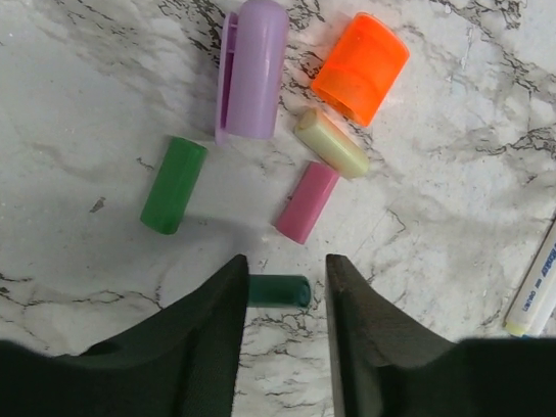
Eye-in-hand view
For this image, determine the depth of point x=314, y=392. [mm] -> 211 millimetres.
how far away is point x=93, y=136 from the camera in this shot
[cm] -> 13.9 centimetres.
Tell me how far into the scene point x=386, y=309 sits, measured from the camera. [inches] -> 3.7 inches.
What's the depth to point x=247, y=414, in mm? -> 199 millimetres.
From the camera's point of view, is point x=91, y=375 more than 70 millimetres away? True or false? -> False.
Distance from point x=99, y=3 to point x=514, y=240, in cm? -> 22.3 centimetres.
